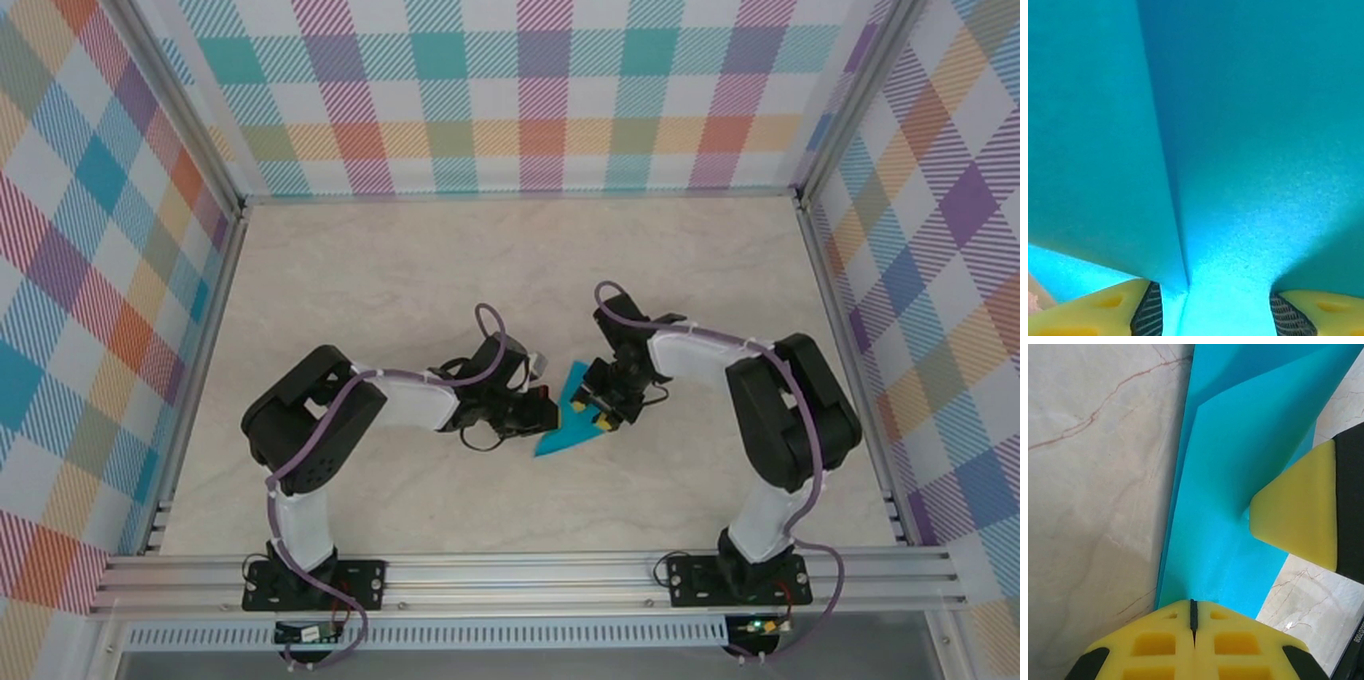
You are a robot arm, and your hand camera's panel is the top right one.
spatial distance the paper at 1310,39 to pixel 1101,41 ... 3.2 cm.
the paper at 1310,39 depth value ... 5.5 cm.
lens-to-pixel 1101,41 distance ... 6.5 cm.
range to pixel 1299,278 ... 8.1 cm.
pixel 1299,278 → pixel 1045,11 length ... 6.4 cm.
